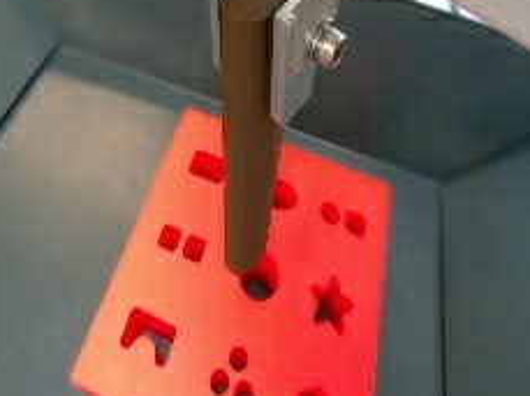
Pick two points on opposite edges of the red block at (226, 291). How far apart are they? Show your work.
Physical span ≈ 22.7 cm
Opposite edges: (124, 253), (375, 347)
Apparent span = sqrt((375 - 124)^2 + (347 - 253)^2) = 268 px
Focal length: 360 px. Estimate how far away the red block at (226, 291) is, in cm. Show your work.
Depth = focal length * physical span / apparent span = 360 * 22.7 / 268 = 30.5 cm
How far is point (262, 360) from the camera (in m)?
0.292
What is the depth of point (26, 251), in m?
0.375
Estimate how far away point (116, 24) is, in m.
0.470
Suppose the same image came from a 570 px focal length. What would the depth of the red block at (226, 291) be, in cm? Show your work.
Depth = focal length * physical span / apparent span = 570 * 22.7 / 268 = 48.3 cm
